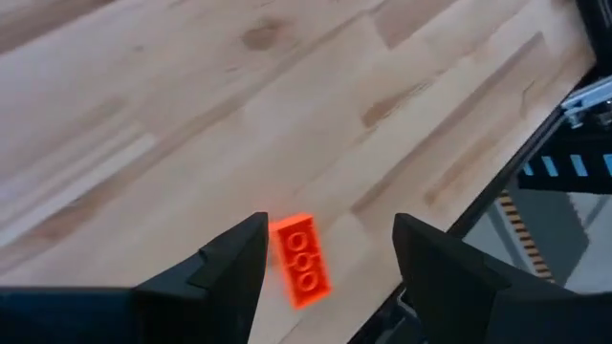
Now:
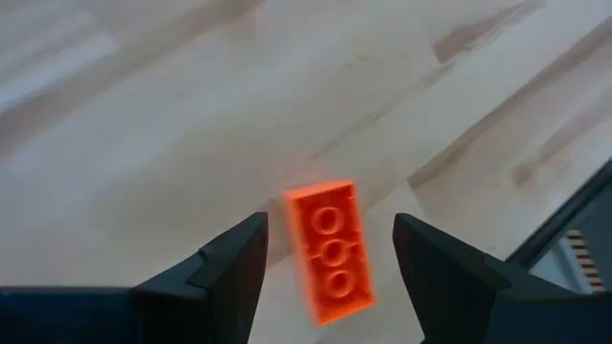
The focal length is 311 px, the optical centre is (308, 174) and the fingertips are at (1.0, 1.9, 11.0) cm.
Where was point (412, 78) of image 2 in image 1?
[348, 141]
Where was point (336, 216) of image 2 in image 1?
[302, 238]
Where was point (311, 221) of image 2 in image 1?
[286, 243]
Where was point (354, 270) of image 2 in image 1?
[317, 272]
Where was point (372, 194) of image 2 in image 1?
[325, 221]
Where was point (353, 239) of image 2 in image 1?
[314, 252]
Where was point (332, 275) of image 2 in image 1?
[302, 276]
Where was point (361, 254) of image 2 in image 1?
[321, 261]
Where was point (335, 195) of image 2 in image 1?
[301, 225]
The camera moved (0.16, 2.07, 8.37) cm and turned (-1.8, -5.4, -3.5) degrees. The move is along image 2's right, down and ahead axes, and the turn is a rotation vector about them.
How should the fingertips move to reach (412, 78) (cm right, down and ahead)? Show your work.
In image 1: (348, 141)
Lens distortion: small
Corrected for the turn = (348, 141) rotated by (1.8, 5.4, 3.5) degrees = (381, 134)
Parallax in y = 134 - 78 = 56 px
Pixels from centre = 134 - 174 = -40 px
Depth = (focal length × move down - pixels from centre × move ahead) / parallax = (311 × 2.07 - (-40) × 8.37) / 56 = (643.77 - (-334.8)) / 56 = 978.57 / 56 = 17.5 cm
Right of the camera = (x - centre x) × depth / focal length = (412 - 308) × 17.5 / 311 = 5.9 cm
Down from the camera = (y - centre y) × depth / focal length = (78 - 174) × 17.5 / 311 = -5.4 cm
From the fingertips = (right, down, depth) - fingertips = (5.9, -5.4, 17.5) - (1.0, 1.9, 11.0) = (4.9, -7.3, 6.5) cm
Between the fingers? no
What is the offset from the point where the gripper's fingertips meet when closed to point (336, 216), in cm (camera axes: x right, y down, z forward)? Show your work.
In image 1: (302, 238)
Lens distortion: small, but there's too little parallax to triangulate reliably
Estimated depth ≈ 14.4 cm
Right of the camera = (x - centre x) × depth / focal length = (336 - 308) × 14.4 / 311 = 1.3 cm
Down from the camera = (y - centre y) × depth / focal length = (216 - 174) × 14.4 / 311 = 1.9 cm
From the fingertips = (right, down, depth) - fingertips = (1.3, 1.9, 14.4) - (1.0, 1.9, 11.0) = (0.3, 0.0, 3.4) cm
Between the fingers? no
